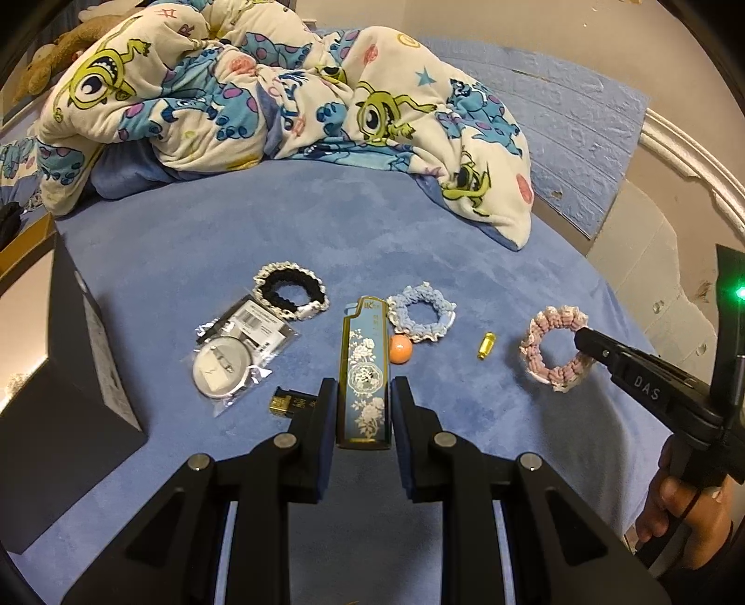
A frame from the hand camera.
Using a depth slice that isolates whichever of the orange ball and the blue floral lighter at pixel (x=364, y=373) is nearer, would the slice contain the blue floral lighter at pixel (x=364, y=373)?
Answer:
yes
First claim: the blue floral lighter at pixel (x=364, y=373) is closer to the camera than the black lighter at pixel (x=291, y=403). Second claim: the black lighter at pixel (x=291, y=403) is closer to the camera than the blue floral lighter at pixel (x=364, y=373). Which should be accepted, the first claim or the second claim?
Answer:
the first claim
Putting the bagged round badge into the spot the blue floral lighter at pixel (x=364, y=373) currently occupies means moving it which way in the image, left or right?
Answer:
right
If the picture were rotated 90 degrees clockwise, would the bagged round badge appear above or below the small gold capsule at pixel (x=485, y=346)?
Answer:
above
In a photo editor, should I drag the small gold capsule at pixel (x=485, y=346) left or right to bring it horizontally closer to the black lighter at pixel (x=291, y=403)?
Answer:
left
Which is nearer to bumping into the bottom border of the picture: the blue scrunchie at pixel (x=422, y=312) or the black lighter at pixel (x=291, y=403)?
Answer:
the black lighter
